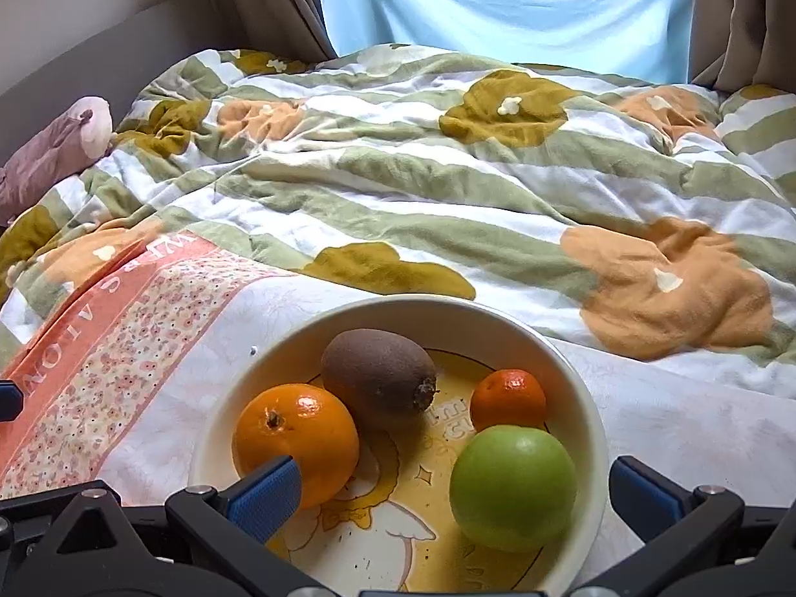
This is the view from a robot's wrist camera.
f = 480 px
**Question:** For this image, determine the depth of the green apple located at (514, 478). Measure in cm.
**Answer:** 17.7 centimeters.

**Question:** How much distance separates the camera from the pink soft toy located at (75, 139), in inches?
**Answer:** 30.8 inches.

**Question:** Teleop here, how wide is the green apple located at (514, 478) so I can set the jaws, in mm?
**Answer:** 51 millimeters.

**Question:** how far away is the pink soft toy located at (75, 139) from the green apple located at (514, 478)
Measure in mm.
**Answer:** 1194 millimeters.

